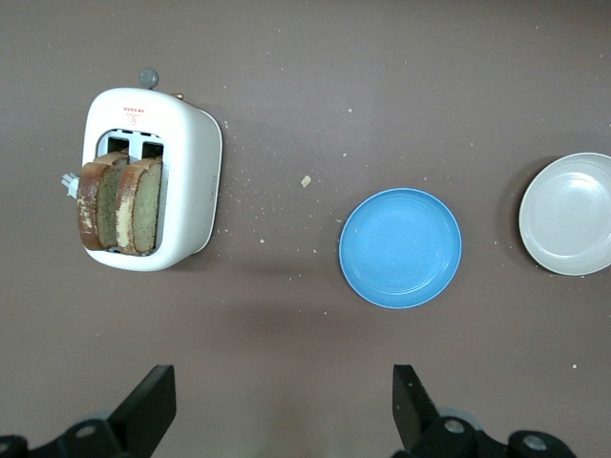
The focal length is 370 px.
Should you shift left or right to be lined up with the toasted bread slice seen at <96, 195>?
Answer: Left.
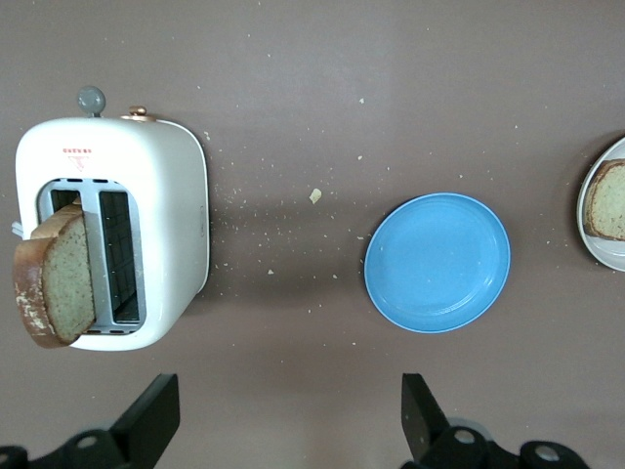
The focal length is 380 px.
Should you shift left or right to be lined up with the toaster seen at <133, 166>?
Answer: Left.
